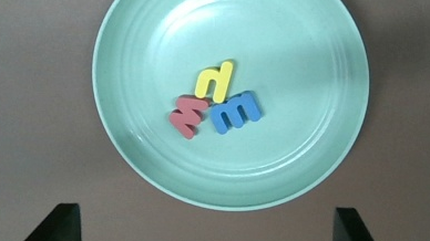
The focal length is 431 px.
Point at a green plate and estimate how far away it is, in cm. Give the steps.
Location: (287, 56)
Edge pixels: (93, 76), (368, 76)
Size in pixels = 368 − 93 = 275 px
True size ≈ 19.8 cm
Depth = focal length × true size / size in pixels = 431 × 19.8 / 275 = 31.0 cm
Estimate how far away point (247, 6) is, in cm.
31.4
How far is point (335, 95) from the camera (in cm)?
31.7
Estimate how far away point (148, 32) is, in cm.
32.5
